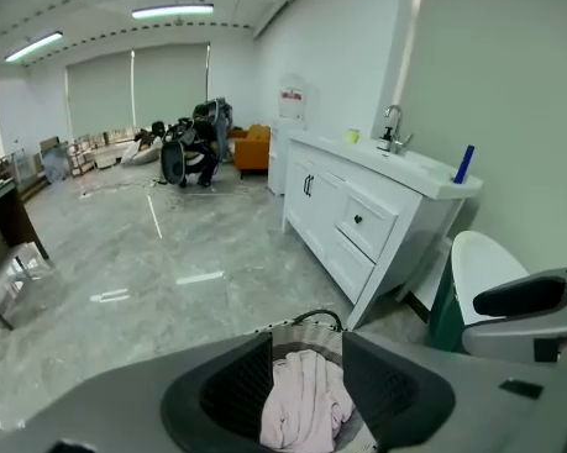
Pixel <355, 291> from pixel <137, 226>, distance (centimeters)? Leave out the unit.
185.8

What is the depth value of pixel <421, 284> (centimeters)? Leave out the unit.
92.1

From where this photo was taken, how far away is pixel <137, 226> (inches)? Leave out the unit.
60.7

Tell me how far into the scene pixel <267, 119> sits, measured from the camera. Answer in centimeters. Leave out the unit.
320.8

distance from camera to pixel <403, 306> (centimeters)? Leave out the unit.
97.2

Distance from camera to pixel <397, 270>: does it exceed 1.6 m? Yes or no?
no

